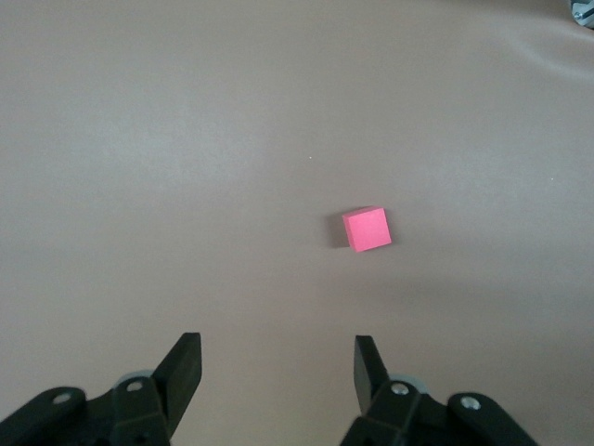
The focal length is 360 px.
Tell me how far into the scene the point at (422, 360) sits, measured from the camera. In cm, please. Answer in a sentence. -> The depth is 66.8 centimetres.
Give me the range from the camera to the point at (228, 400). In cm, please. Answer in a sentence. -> The point at (228, 400) sits about 66.8 centimetres away.
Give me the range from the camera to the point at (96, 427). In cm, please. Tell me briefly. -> Approximately 10.1 centimetres.
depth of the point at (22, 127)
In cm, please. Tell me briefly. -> Close to 60.6 centimetres.
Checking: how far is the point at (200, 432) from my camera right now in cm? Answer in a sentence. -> I'd say 67.4 centimetres.
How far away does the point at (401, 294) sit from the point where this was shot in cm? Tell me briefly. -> Roughly 65.4 centimetres from the viewpoint.
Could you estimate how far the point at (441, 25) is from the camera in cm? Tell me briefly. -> About 60.5 centimetres from the camera.
